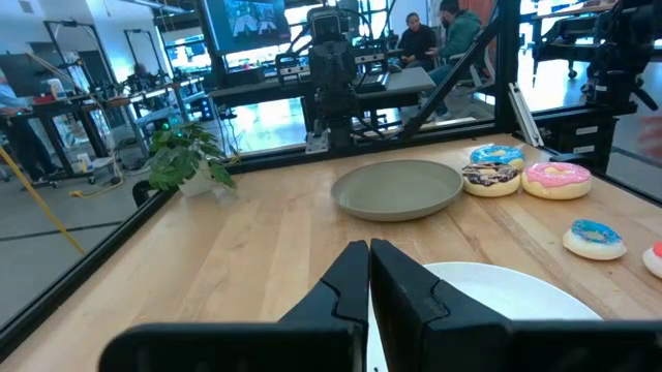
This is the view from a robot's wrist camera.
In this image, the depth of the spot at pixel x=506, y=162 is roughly 49.4 cm.
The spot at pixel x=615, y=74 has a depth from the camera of 65.7 cm.
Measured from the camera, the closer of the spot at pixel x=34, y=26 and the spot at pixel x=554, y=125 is the spot at pixel x=554, y=125.
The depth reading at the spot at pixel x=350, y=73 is 55.7 cm.
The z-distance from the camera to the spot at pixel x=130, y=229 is 53.3 cm.
